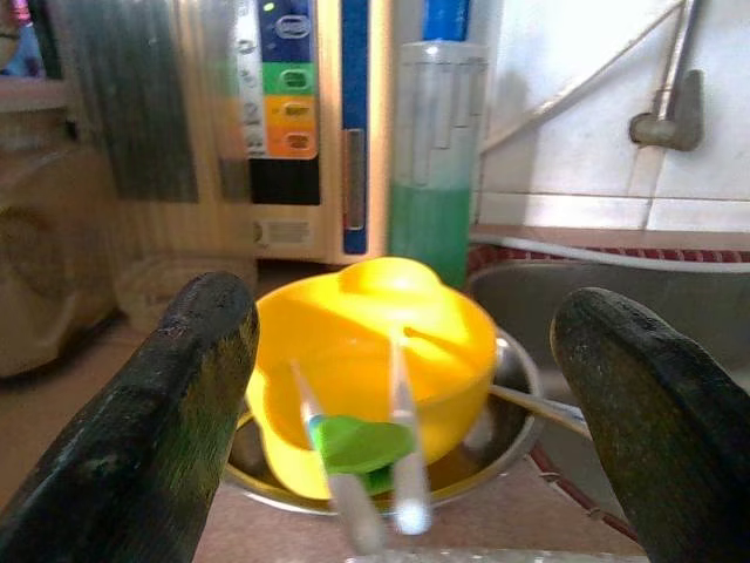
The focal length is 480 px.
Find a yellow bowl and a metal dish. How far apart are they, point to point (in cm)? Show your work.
Yellow bowl: pixel (329, 321), depth: about 24.0 cm
Metal dish: pixel (504, 434), depth: about 19.5 cm
Offset in the image plane: about 8.8 cm
Depth offset = 24.0 - 19.5 = 4.5 cm
Distance = sqrt(offset in the image plane^2 + depth offset^2) = sqrt(8.8^2 + 4.5^2) = 9.9 cm
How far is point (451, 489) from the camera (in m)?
0.162
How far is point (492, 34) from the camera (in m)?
0.448
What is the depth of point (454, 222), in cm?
33.4
